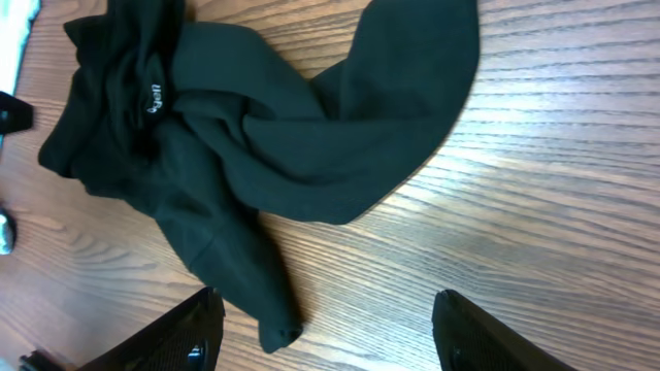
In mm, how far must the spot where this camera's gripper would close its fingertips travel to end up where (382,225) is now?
162

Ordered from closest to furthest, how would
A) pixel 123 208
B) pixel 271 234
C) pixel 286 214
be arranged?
pixel 286 214 < pixel 271 234 < pixel 123 208

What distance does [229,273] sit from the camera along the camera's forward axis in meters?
0.276

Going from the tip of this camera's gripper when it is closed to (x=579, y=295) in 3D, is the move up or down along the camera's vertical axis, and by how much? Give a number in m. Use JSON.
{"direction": "down", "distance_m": 0.032}

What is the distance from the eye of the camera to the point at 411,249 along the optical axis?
24.2 centimetres

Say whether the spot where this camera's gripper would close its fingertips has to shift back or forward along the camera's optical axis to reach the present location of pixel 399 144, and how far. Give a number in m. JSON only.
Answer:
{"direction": "forward", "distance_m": 0.136}

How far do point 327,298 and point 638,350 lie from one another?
196 mm

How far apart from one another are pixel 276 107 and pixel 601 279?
0.235 m

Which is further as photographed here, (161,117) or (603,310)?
(161,117)

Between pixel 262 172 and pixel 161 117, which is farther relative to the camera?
pixel 161 117

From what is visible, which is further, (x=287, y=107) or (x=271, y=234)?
(x=271, y=234)

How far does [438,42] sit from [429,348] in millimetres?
215

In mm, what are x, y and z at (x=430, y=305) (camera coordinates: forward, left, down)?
(239, -74, 87)

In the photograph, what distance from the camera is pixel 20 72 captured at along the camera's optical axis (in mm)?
472

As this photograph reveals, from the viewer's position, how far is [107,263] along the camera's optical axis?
40.4 centimetres

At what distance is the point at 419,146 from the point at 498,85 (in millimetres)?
62

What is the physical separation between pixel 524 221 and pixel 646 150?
0.072 metres

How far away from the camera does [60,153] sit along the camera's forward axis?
1.100ft

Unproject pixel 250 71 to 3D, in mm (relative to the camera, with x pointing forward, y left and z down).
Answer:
(258, 59, -87)

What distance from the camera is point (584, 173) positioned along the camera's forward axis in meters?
0.196

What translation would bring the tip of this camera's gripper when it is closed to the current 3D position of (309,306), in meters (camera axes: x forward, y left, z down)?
(0.188, 0.014, 0.069)

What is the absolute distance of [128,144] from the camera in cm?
31.2

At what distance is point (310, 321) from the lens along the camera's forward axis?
0.283m

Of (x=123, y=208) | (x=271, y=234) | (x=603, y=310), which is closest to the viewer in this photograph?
(x=603, y=310)

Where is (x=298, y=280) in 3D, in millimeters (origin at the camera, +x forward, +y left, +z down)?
(286, 24, 83)

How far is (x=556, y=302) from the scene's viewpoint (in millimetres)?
205

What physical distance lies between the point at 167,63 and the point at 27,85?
0.324 metres
